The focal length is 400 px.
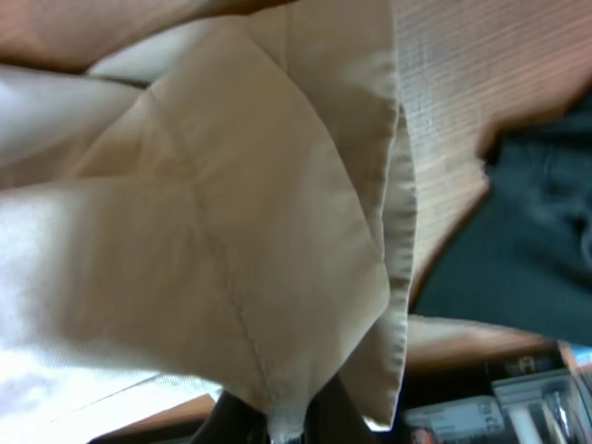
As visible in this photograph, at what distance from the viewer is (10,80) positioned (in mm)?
136

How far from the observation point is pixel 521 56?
5.36 inches

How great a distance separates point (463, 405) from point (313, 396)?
0.897 feet

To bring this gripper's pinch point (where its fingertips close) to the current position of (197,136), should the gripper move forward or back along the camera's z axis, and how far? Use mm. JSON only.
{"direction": "forward", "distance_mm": 25}

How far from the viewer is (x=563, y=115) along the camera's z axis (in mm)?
152

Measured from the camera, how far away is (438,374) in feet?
1.015

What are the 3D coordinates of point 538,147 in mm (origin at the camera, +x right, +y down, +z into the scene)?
(90, -28, 150)

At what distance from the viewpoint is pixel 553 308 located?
22.6cm

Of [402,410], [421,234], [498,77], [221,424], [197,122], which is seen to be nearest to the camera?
[221,424]

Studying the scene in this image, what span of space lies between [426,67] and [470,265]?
11.4 centimetres

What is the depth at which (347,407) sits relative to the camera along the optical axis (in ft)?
0.212

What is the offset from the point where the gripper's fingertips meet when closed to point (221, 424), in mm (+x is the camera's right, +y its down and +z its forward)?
(-8, -5, -36)

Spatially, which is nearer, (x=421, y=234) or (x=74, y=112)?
(x=74, y=112)

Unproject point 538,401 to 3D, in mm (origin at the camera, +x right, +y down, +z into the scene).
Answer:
(172, 127, 287)

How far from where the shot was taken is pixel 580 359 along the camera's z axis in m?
0.269

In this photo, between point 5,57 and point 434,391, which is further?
point 434,391

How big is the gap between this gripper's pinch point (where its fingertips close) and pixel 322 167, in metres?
0.051

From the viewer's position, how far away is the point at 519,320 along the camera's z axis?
0.237 meters

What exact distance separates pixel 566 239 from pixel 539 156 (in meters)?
0.064

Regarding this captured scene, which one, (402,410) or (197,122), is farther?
(402,410)

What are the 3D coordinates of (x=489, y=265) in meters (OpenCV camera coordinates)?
(0.099, 0.023, 0.209)

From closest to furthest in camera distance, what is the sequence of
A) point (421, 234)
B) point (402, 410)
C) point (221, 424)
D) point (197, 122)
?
1. point (221, 424)
2. point (197, 122)
3. point (421, 234)
4. point (402, 410)

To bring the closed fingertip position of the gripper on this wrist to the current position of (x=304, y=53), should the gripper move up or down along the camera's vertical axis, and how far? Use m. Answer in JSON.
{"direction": "up", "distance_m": 0.088}

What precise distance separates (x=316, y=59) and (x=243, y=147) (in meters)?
0.041

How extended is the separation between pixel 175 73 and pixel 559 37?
0.126 meters

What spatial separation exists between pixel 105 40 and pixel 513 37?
134 mm

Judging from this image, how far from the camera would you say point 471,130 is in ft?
0.514
